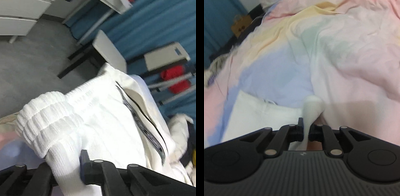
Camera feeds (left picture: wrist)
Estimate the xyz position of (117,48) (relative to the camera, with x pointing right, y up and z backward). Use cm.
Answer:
(22.6, 55.8, -176.0)

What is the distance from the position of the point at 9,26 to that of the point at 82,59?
1.931 feet

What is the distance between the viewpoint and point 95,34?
1.79 meters

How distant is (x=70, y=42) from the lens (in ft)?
5.80

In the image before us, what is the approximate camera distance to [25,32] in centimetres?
103.7

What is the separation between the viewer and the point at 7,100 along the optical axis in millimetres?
875

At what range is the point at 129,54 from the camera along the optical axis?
1.72 metres

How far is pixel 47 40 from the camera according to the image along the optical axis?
4.797ft

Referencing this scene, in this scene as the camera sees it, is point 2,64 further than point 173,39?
No

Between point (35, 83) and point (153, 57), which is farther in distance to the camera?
point (153, 57)

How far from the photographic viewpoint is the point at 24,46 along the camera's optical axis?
1.19 metres

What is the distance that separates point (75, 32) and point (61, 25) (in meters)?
0.19

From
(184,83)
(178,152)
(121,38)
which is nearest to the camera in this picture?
(178,152)

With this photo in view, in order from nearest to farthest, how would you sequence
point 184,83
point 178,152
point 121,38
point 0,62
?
point 0,62 < point 178,152 < point 184,83 < point 121,38

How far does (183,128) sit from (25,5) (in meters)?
1.52

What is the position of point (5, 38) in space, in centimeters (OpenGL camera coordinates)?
(-69.9, 48.9, -106.1)

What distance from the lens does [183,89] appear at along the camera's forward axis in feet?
4.50

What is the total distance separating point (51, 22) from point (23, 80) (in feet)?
3.27

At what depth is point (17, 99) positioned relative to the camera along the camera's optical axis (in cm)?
94.0

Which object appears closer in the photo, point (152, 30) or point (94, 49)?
point (94, 49)

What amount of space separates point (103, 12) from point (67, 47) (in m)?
0.58

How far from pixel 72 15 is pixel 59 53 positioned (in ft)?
2.10

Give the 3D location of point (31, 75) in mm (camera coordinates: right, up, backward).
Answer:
(-483, 172, -1117)
